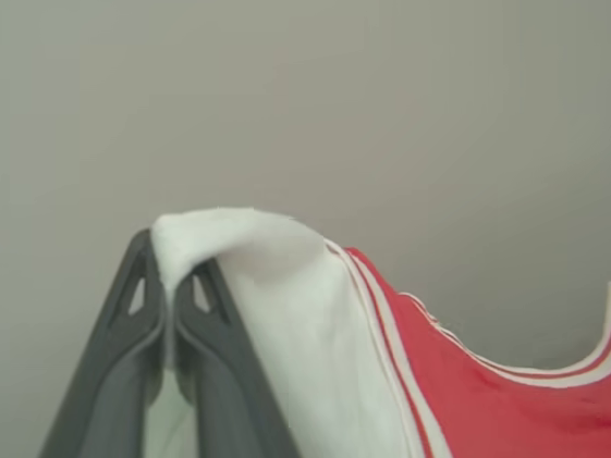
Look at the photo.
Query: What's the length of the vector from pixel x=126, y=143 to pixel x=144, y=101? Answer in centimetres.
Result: approximately 2.7 cm
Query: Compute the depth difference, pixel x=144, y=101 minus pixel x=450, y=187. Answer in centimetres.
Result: approximately -13.9 cm
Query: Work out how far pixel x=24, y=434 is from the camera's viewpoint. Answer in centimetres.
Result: approximately 37.0 cm
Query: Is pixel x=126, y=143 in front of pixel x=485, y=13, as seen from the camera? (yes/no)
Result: yes
